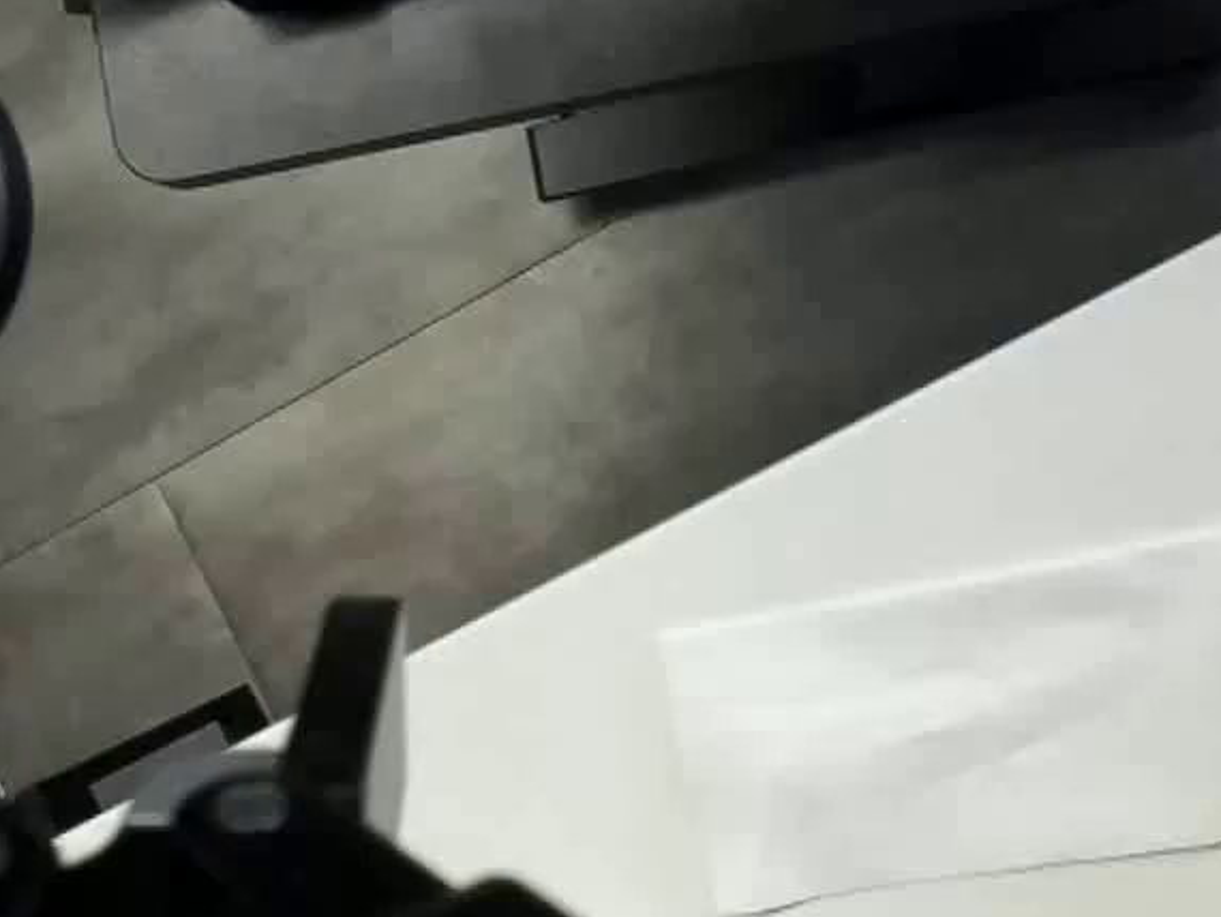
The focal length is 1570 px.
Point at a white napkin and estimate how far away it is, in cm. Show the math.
Position in the image: (965, 727)
Opposite edges: (1113, 551), (1169, 848)
Size in the image = √((1169 − 1113)² + (848 − 551)²) = 302 px
Actual size ≈ 8.2 cm
Depth = focal length × actual size / size in the image = 1570 × 8.2 / 302 = 42.6 cm
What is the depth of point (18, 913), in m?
0.10
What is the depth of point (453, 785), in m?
0.47
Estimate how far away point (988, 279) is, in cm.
129.7
